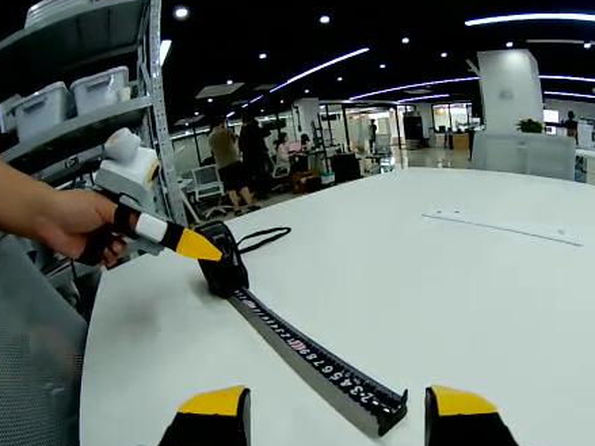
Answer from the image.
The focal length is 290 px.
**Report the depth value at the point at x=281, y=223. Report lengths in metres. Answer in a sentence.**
The camera is separated from the point at x=281, y=223 by 0.615 meters.

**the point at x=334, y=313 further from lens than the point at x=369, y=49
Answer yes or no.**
no

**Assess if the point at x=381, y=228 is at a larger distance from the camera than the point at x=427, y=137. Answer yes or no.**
no

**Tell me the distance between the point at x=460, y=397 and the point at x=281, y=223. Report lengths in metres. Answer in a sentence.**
The distance from the point at x=460, y=397 to the point at x=281, y=223 is 0.553 meters.

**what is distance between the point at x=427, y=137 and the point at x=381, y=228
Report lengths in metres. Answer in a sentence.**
Measured in 3D, the distance from the point at x=427, y=137 to the point at x=381, y=228 is 5.524 meters.

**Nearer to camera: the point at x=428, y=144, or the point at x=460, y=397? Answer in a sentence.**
Comparing the point at x=428, y=144 with the point at x=460, y=397, the nearer to the camera is the point at x=460, y=397.

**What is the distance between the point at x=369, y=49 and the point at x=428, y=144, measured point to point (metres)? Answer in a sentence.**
A string stretched from the point at x=369, y=49 to the point at x=428, y=144 would measure 2.207 meters.

